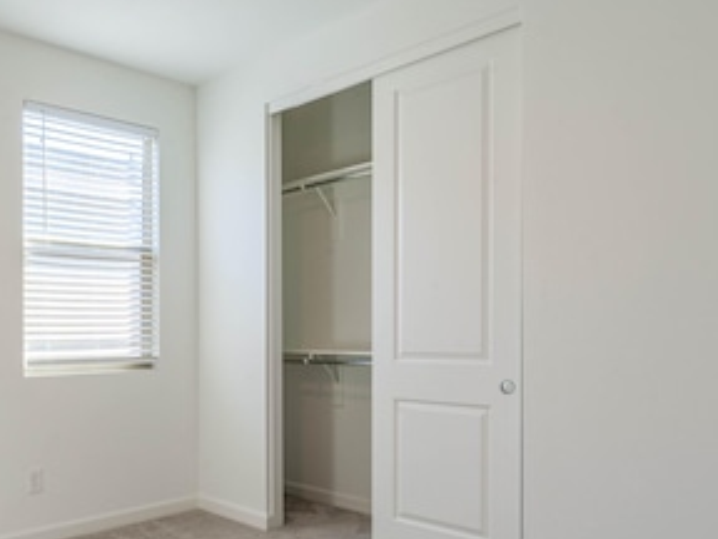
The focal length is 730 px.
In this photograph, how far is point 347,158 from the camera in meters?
4.64

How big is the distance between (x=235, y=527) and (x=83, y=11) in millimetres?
2793

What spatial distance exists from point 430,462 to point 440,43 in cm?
184

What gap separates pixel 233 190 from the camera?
4.17 metres

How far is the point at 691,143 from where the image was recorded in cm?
265

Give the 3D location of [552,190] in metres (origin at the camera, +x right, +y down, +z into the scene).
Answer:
(0.70, -0.30, 2.94)

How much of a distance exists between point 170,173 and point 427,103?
1.68 meters

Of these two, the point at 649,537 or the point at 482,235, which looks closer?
the point at 649,537

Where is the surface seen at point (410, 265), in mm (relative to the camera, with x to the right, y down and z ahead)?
(206, -16, 3439)

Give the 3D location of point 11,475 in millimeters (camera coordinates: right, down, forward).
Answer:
(-1737, 1033, 3368)

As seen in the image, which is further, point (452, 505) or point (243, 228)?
point (243, 228)

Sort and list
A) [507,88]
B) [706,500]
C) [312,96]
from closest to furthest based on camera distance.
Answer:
[706,500], [507,88], [312,96]

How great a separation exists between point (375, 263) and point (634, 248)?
1204 millimetres

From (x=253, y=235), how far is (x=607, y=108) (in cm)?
194

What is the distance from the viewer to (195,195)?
438cm

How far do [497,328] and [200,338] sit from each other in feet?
6.36

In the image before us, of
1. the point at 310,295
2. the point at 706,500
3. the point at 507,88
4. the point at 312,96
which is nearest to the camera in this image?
the point at 706,500

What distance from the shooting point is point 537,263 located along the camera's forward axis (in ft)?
9.74

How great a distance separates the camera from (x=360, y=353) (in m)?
4.43

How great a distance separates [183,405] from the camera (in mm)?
4244

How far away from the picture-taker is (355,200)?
4556mm

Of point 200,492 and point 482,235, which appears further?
point 200,492

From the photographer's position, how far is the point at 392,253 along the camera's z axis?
351 centimetres
